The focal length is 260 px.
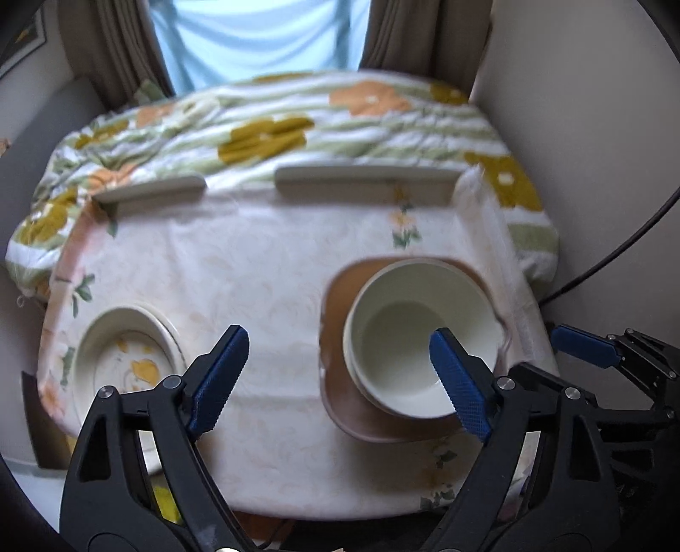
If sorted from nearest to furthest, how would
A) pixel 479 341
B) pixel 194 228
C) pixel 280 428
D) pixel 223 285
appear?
1. pixel 479 341
2. pixel 280 428
3. pixel 223 285
4. pixel 194 228

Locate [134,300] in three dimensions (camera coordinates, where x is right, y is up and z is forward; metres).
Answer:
(-0.249, -0.048, 0.243)

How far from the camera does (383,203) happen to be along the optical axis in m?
0.318

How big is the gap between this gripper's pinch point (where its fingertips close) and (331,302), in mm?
59

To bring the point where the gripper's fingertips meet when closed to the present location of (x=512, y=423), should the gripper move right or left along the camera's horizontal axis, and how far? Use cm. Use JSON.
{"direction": "right", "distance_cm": 4.8}

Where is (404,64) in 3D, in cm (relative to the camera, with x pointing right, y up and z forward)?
(30.4, 92.8, 95.6)

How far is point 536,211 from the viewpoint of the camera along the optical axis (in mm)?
551

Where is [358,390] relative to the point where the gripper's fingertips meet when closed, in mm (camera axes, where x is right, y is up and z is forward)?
(12, -50, 26)

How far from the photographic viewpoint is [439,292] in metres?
0.193

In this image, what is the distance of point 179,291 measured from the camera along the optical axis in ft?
0.835

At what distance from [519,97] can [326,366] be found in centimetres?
110.2

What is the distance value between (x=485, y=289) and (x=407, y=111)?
31.06 inches

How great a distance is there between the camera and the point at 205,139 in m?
0.680

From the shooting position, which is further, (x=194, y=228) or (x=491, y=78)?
(x=491, y=78)

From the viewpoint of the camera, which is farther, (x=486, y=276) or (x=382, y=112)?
(x=382, y=112)

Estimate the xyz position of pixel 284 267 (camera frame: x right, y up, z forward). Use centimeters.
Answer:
(-5.8, -0.7, 27.4)

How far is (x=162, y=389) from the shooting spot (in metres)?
0.063

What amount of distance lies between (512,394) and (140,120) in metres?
1.344

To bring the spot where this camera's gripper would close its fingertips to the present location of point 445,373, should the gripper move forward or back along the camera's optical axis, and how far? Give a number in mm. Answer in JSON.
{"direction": "back", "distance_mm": 37}

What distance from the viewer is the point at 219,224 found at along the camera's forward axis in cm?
30.1

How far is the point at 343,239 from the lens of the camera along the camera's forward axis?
293 millimetres

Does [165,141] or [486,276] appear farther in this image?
[165,141]

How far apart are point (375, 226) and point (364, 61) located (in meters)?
1.131

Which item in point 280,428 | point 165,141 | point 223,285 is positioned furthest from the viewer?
point 165,141

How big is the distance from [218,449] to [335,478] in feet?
0.355

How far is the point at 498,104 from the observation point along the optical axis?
2.698ft

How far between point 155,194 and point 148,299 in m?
0.171
